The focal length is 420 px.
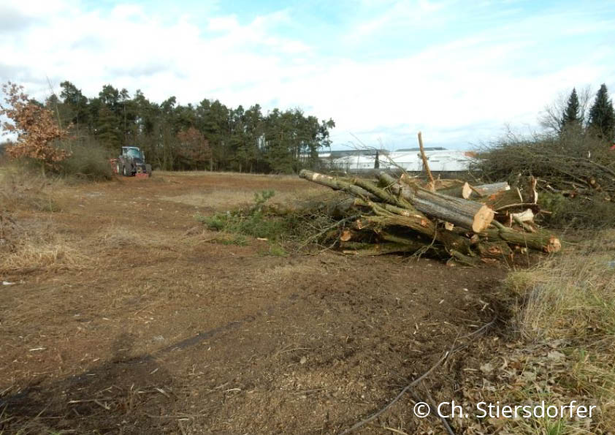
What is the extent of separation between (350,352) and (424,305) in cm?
135

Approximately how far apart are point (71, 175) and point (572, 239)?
64.5 feet

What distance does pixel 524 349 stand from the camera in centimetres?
306

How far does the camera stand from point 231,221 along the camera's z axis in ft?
27.0

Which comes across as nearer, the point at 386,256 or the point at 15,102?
the point at 386,256

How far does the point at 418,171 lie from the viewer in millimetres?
11094

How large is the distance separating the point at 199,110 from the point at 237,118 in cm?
457

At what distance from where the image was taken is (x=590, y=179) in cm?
904

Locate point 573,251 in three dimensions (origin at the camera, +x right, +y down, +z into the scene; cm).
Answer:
(375, 47, 598)

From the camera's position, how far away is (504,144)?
1045 centimetres

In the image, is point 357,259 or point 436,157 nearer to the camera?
point 357,259

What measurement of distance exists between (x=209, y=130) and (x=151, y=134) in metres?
6.05

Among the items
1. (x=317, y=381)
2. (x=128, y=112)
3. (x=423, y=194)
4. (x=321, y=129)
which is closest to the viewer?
(x=317, y=381)

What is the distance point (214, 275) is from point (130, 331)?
1696mm

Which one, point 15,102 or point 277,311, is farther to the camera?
point 15,102

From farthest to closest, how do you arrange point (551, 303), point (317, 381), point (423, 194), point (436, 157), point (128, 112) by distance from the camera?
1. point (128, 112)
2. point (436, 157)
3. point (423, 194)
4. point (551, 303)
5. point (317, 381)

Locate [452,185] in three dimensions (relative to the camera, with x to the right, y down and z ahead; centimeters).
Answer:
(282, -63, 825)

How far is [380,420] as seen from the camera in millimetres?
2439

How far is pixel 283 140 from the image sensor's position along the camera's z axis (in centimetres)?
3794

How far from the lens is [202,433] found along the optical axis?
2301mm

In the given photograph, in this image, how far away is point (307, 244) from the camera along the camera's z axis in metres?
6.98

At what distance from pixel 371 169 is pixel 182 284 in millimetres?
4401

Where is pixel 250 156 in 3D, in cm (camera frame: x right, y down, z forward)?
(-579, -620, 4284)
